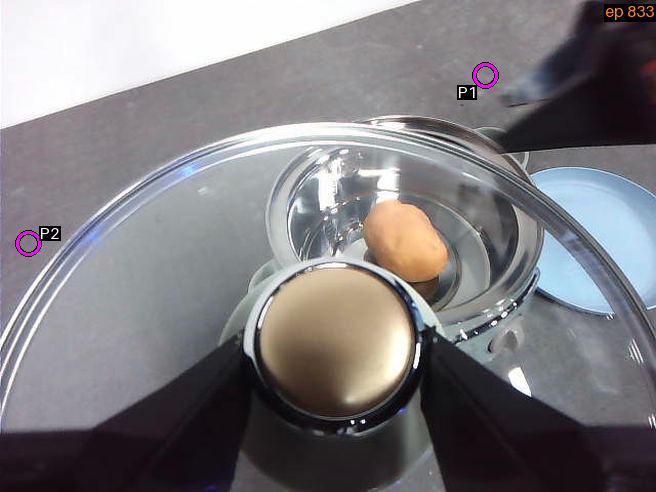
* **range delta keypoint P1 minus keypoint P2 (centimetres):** 14.5
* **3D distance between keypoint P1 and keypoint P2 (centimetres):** 69.6
